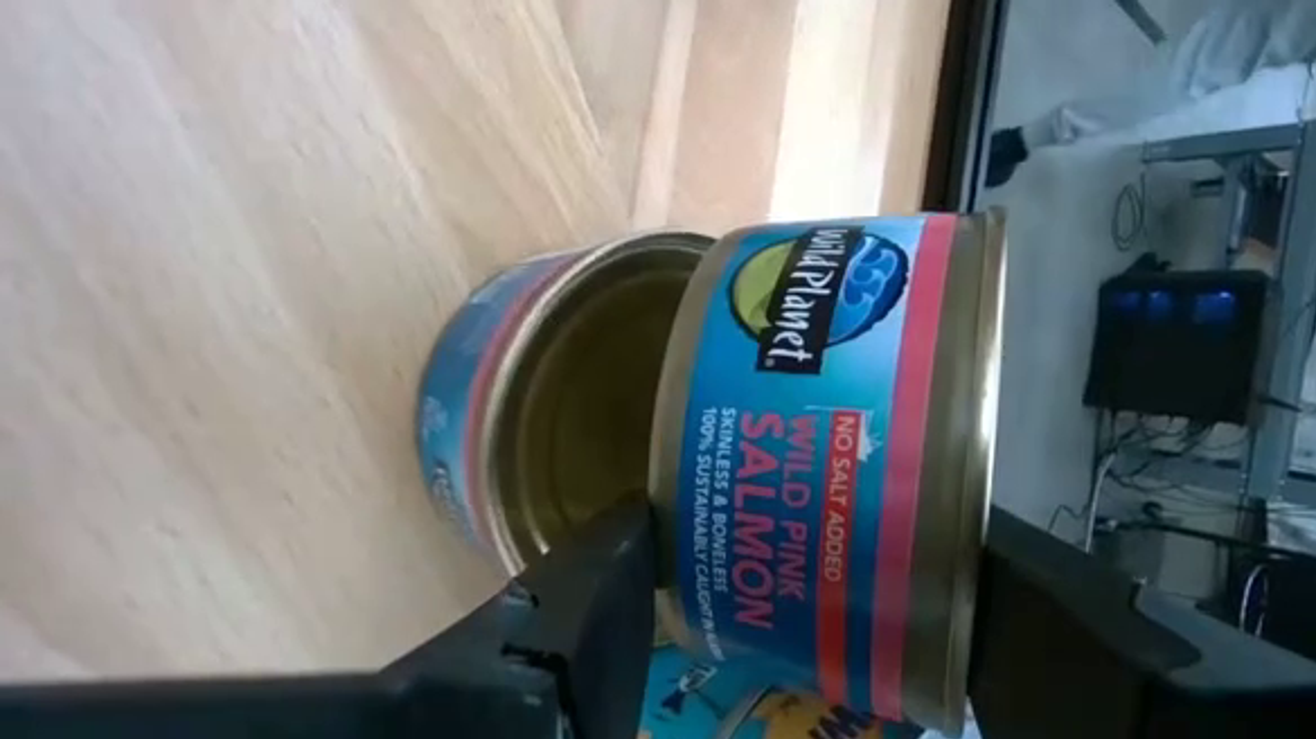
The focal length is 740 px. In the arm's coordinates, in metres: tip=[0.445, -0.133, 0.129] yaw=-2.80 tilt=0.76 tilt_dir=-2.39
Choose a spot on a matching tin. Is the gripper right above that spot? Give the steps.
Matching tin: pixel (530, 429)
Spot straight below the gripper: (514, 455)
Error right in the image ≈ -0.018 m (as if seen from straight overhead; perspective puts the point's pixel right of the landing spot)
Error up in the image ≈ 0.012 m
Image right, in the arm's axes = (cos(yaw), sin(yaw)) = (cos(-2.80), sin(-2.80)) = (-0.942, -0.335)
Image up, in the arm's axes = (-sin(yaw), cos(yaw)) = (0.335, -0.942)
Move = error right * image right + error up * image up = -0.018 * (-0.942, -0.335) + 0.012 * (0.335, -0.942) = (0.021, -0.005) m
Target = tip + move = (0.445, -0.133) + (0.021, -0.005) = (0.466, -0.138) m
Distance to move = sqrt(0.021^2 + (-0.005)^2) = 0.022 m
Lined up (within 0.02 m)? 0.022 >= 0.02, so no
